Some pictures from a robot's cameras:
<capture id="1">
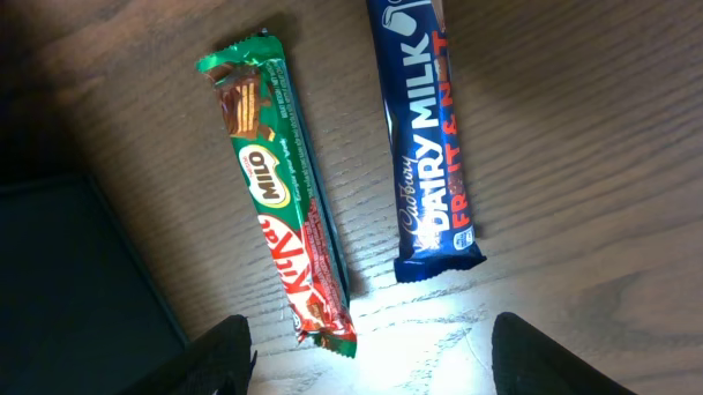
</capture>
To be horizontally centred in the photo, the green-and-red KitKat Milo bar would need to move right.
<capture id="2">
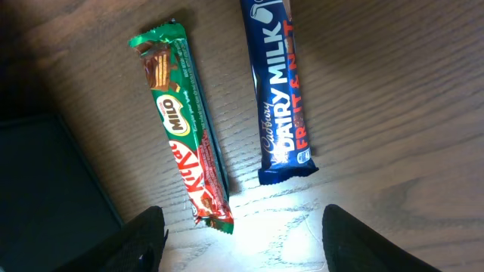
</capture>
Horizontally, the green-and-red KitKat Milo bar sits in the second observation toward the left.
